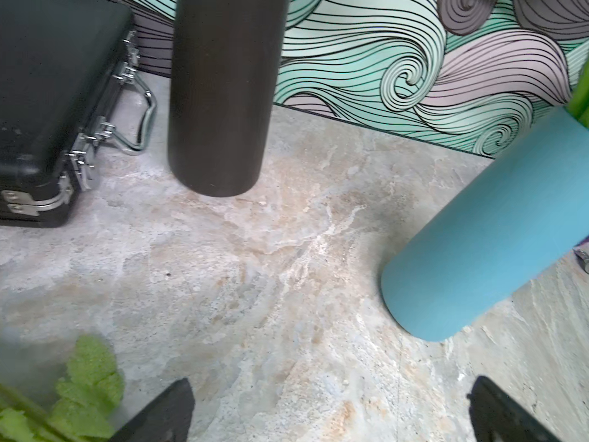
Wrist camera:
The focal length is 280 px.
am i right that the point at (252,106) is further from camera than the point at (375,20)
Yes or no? no
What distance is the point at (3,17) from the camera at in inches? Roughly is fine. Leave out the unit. 12
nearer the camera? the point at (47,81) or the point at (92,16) point at (47,81)
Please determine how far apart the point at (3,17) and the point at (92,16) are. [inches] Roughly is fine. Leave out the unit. 3
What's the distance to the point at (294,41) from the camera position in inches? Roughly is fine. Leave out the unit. 18
